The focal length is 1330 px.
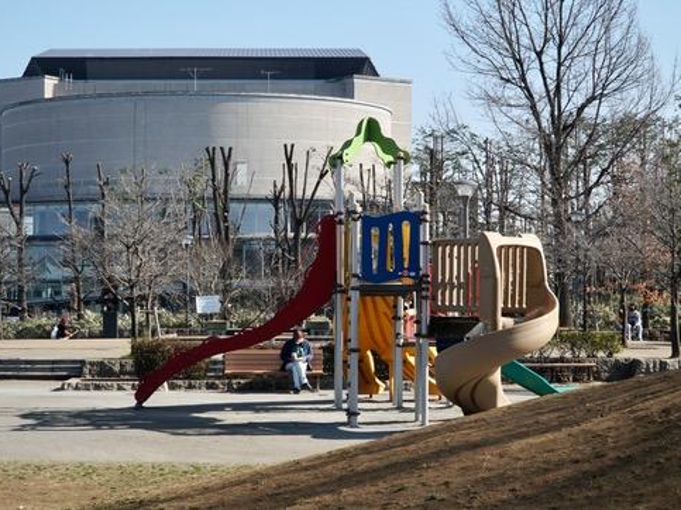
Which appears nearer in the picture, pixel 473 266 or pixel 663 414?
pixel 663 414

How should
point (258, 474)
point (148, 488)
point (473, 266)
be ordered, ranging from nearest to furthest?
point (258, 474), point (148, 488), point (473, 266)

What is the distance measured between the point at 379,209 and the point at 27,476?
41.1m

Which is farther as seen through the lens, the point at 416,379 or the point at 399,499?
the point at 416,379

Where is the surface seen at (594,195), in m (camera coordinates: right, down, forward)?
(10.09, -2.38, 53.09)

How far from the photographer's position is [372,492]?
9.03 metres

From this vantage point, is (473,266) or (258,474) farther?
(473,266)

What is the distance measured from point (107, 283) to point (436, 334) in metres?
26.7

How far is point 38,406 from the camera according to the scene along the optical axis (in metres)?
25.1

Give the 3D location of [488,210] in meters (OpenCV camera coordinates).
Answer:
(5.46, -1.64, 49.16)

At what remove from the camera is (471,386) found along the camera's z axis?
62.9ft

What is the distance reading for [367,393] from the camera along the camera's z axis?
2697cm

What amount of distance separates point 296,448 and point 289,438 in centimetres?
141

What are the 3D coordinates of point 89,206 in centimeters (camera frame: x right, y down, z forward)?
(-1467, -284, 7714)

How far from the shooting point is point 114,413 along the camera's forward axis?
931 inches

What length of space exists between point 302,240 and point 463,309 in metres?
45.0

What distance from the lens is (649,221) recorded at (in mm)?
41603

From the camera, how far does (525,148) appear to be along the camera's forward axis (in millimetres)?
47385

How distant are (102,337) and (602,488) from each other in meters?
47.1

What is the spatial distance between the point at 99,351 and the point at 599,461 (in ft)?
105

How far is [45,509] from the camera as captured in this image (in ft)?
39.9

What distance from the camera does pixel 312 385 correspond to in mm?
29260

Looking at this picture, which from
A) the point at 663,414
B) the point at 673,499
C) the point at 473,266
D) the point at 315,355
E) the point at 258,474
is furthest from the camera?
the point at 315,355
